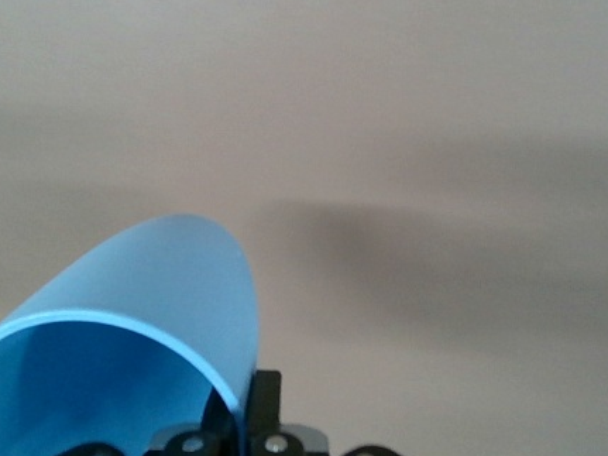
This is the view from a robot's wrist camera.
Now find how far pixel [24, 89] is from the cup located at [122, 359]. 232mm
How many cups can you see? Just one.
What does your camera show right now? I see a blue cup, tilted so that its opening faces me, with dark gripper parts at the bottom edge and a plain greyish surface with soft shadows behind.
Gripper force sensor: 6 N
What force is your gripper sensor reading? The gripper force sensor reads 6 N.
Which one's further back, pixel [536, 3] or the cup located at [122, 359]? Pixel [536, 3]
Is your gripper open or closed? I can't tell for sure, because only part of the gripper is in view and the cup hides some of it.
